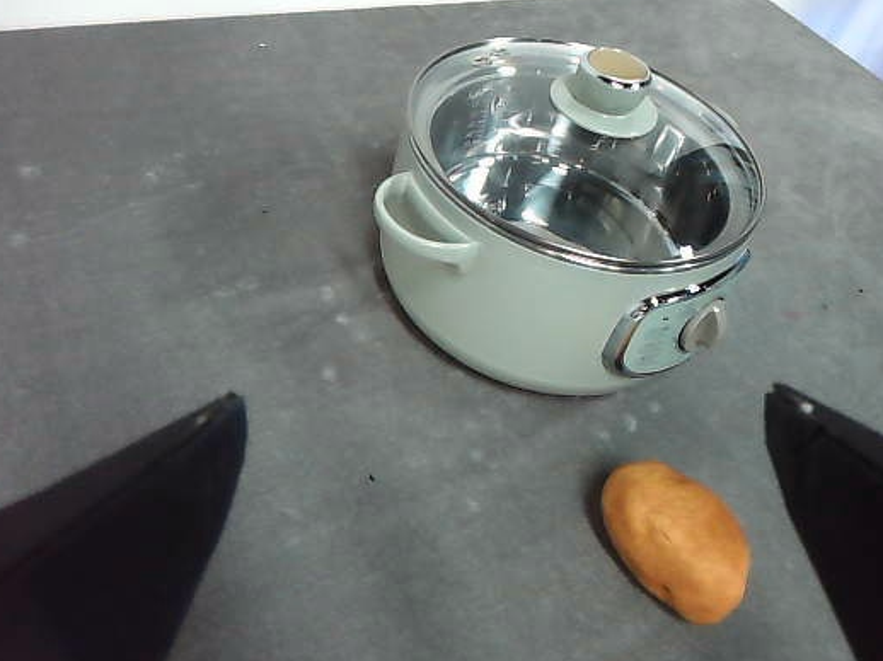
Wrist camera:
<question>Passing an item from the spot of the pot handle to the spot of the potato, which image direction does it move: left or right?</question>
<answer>right</answer>
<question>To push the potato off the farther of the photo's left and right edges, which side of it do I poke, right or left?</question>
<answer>right</answer>
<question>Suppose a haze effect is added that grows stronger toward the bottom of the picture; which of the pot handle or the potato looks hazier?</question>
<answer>the potato</answer>
